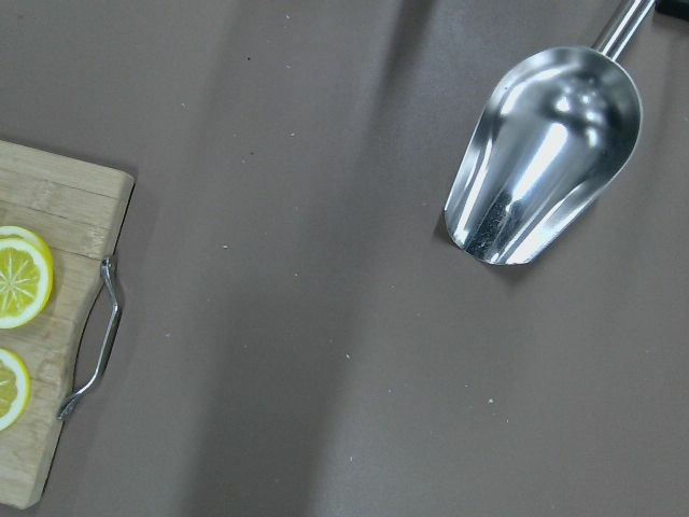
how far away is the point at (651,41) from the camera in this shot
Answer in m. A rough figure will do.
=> 0.36 metres
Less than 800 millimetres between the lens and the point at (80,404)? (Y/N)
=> Y
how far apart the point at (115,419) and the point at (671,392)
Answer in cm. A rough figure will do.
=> 38 centimetres
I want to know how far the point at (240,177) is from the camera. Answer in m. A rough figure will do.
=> 0.37 metres
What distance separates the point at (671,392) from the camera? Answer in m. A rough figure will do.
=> 0.34 metres
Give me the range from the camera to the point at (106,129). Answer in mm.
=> 373 millimetres
